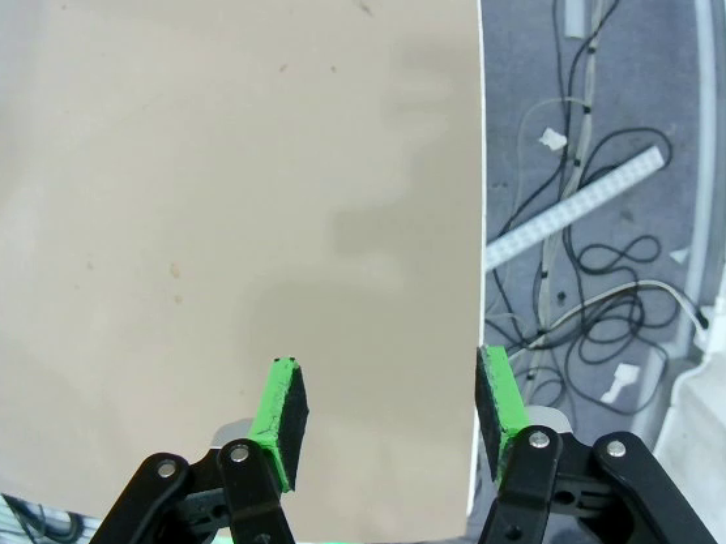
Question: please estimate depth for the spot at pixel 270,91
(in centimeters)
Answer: Roughly 30.7cm from the viewpoint.

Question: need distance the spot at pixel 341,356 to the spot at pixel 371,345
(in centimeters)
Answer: I get 2.4cm.

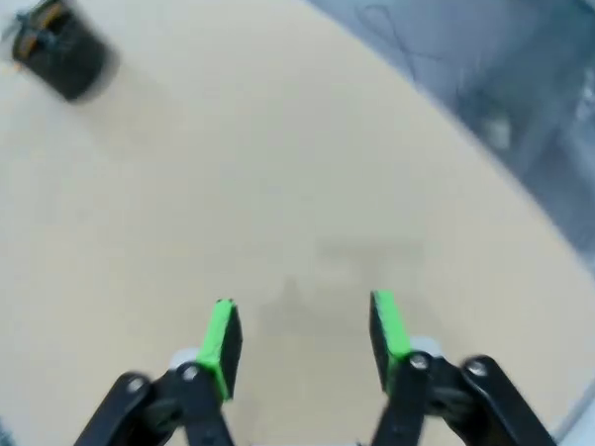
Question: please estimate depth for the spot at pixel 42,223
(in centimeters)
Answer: Roughly 36.8cm from the viewpoint.

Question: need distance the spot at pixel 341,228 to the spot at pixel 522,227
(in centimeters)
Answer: I get 15.2cm.

